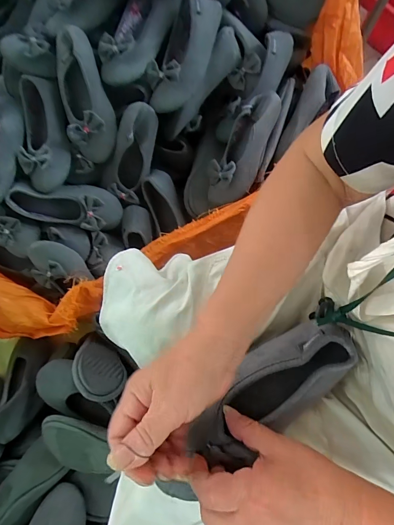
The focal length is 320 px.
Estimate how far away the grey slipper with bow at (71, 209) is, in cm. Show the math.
Endpoints: (7, 194), (122, 215)
Physical size ≈ 25.7 cm
Size in pixels = √((122 − 7)² + (215 − 194)²) = 117 px
Distance from the camera = focal length × physical size / size in pixels = 320 × 25.7 / 117 = 70.3 cm
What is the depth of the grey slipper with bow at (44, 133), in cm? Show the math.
Endpoints: (45, 78), (44, 192)
Physical size ≈ 23.7 cm
Size in pixels = √((45 − 44)² + (192 − 78)²) = 114 px
Distance from the camera = focal length × physical size / size in pixels = 320 × 23.7 / 114 = 66.5 cm
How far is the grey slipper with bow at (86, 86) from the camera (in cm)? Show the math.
Endpoints: (74, 25), (98, 164)
Physical size ≈ 28.3 cm
Size in pixels = √((98 − 74)² + (164 − 25)²) = 141 px
Distance from the camera = focal length × physical size / size in pixels = 320 × 28.3 / 141 = 64.2 cm
